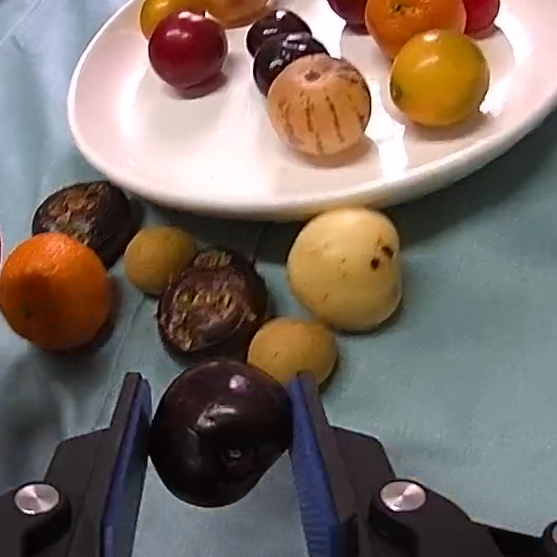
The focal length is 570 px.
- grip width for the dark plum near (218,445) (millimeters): 27
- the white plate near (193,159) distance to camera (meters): 0.258
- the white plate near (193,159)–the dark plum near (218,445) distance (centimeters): 17.2
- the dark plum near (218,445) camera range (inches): 4.1
